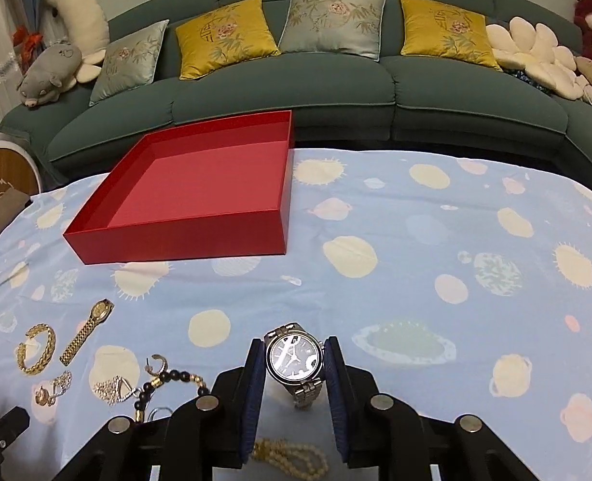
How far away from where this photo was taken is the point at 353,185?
32.8 cm

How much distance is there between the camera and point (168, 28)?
1.110 m

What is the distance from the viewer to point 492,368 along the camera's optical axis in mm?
161

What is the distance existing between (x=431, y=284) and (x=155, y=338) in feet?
0.747

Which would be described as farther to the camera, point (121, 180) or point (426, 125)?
point (426, 125)

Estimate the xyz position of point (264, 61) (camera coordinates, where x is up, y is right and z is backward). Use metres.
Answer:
(0.690, -0.116, -0.984)

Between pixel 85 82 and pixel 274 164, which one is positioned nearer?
pixel 274 164

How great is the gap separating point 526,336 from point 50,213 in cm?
65.6

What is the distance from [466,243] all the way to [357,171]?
157mm

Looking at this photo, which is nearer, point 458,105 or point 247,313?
point 247,313

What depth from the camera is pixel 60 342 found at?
210 mm

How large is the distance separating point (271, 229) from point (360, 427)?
0.189 meters

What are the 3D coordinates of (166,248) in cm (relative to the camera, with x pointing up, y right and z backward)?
(-0.5, -12.1, -26.0)

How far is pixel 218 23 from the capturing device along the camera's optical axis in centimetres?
101.3

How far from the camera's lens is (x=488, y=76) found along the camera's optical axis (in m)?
0.763

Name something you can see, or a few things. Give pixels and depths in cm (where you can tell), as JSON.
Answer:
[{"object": "pearl strand", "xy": [293, 456]}, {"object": "green sofa", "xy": [341, 96], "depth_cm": 79.3}, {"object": "silver watch", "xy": [294, 363], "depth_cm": 10.7}, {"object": "empty red box", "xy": [192, 198], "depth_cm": 34.8}]

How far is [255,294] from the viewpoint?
23.0 centimetres

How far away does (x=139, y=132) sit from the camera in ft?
2.918
